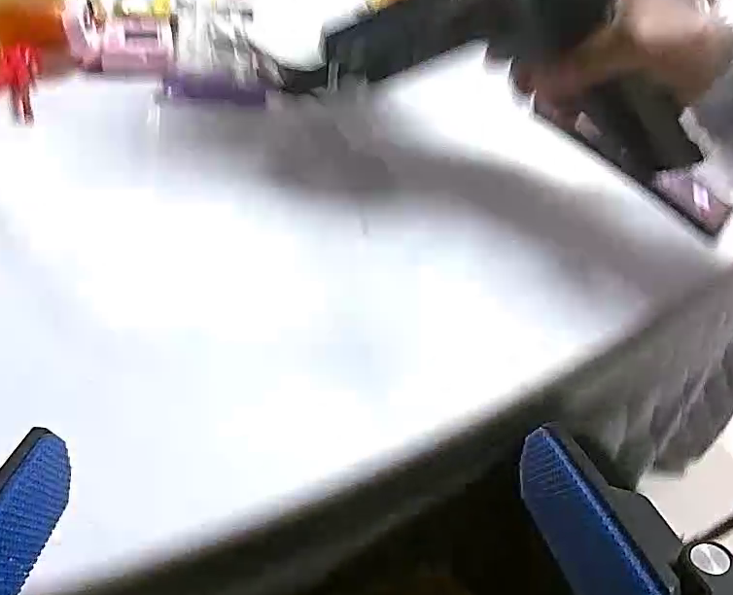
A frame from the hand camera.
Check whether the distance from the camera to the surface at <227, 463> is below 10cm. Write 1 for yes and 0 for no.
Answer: 0
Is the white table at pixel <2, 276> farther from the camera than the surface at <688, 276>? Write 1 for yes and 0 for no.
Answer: 0
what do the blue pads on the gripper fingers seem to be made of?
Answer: they look like textured rubber or a similar soft plastic.
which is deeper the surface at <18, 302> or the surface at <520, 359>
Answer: surface at <520, 359>
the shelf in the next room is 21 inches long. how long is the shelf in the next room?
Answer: it's 21 inches long.
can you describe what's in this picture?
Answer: a blurry view over a mostly empty white tabletop, with some colourful items along the far edge, a hand holding something dark at the upper right, and two blue-padded gripper fingers at the bottom.
